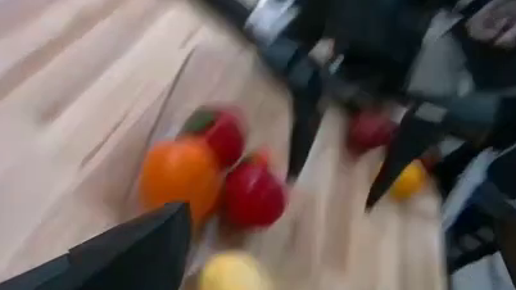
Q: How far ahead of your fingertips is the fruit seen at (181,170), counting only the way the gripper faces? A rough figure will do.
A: 23 centimetres
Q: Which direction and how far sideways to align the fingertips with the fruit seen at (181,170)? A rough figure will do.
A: left 12 centimetres
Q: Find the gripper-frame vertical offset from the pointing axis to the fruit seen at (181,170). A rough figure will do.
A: down 8 centimetres
